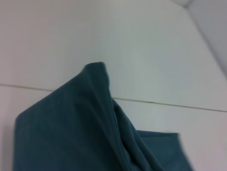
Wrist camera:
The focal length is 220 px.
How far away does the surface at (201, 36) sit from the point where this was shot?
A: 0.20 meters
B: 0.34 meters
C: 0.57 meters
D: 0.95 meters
D
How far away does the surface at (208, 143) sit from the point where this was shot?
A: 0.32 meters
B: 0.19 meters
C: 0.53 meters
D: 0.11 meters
C
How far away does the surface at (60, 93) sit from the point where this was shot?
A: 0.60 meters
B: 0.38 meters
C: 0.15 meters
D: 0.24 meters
B
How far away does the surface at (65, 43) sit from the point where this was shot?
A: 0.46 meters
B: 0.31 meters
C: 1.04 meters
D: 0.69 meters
A
